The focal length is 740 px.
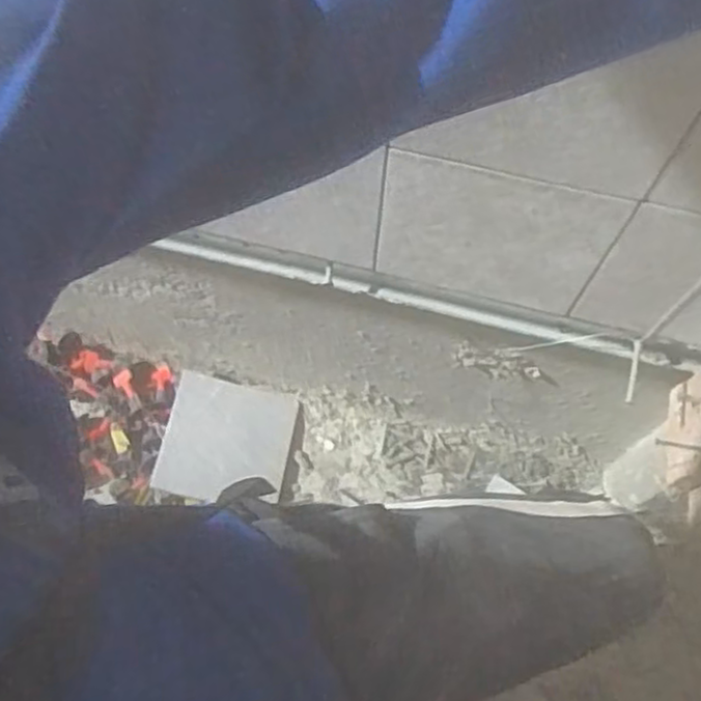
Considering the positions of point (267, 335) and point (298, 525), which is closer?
point (298, 525)

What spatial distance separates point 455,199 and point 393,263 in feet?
0.313

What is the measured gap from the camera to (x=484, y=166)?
0.424 metres

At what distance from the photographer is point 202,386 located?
0.873 m

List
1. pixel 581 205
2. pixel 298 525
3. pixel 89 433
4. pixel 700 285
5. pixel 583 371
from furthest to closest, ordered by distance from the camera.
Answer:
pixel 89 433
pixel 583 371
pixel 298 525
pixel 700 285
pixel 581 205

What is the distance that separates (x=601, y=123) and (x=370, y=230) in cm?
17.3

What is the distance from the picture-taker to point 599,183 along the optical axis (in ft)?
1.356

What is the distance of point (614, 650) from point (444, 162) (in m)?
0.623

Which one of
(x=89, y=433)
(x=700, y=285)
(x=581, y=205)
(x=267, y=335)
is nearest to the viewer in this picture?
(x=581, y=205)

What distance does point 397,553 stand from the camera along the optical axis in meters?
0.576

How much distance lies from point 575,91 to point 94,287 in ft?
1.748

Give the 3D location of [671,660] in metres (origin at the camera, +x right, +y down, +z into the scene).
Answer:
(0.342, 0.330, 0.795)

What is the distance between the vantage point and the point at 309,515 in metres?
0.594

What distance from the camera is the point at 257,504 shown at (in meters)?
0.612

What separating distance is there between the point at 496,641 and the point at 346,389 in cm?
34.5

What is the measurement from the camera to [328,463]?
886mm

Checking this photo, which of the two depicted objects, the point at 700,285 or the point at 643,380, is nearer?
the point at 700,285

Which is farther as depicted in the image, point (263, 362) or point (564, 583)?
point (263, 362)

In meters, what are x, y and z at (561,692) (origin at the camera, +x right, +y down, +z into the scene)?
(0.225, 0.364, 0.793)

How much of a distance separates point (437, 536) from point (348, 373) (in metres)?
0.255

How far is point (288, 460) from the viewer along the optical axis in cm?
88.3

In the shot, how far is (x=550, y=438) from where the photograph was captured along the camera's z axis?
0.820 m

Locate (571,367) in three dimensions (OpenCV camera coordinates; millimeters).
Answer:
(196, 15, 660)
